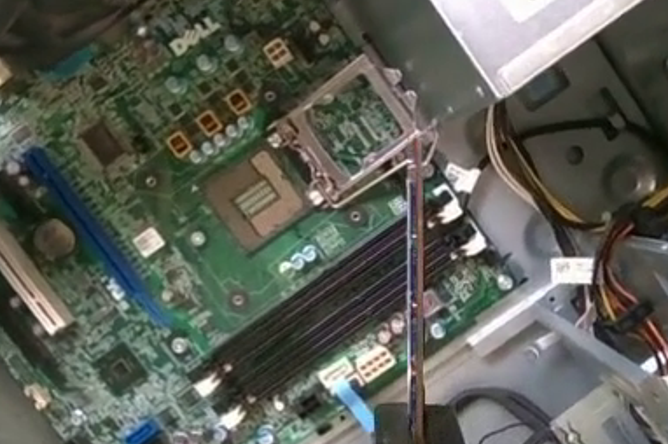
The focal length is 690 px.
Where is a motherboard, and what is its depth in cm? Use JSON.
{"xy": [161, 219], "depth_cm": 35.4}
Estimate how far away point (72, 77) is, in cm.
34.4
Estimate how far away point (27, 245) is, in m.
0.350
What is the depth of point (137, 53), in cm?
34.5
